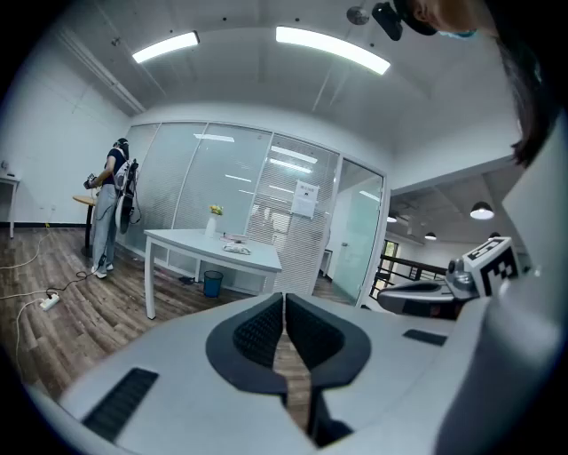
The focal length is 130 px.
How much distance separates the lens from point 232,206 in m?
1.774

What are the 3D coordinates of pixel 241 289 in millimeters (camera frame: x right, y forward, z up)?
(-612, 1794, -885)

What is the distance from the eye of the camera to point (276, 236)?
6.052 feet

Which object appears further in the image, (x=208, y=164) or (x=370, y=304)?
(x=370, y=304)

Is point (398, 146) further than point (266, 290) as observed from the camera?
Yes

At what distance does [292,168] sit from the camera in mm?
1880

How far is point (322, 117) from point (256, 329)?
2.832 m

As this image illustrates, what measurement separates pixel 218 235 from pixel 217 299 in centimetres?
79.6

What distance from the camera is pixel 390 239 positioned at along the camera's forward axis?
240.0 cm

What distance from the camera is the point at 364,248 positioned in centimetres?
219.7

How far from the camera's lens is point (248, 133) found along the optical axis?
1810mm

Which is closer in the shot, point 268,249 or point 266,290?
point 266,290

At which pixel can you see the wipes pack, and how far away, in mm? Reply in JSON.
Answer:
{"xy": [237, 249], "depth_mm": 914}

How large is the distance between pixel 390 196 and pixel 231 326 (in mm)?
3021

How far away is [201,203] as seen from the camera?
1727mm

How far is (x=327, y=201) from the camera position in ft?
6.388

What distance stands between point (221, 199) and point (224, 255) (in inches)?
48.91

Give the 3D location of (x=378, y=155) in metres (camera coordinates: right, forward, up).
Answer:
(1.784, 2.048, 1.385)
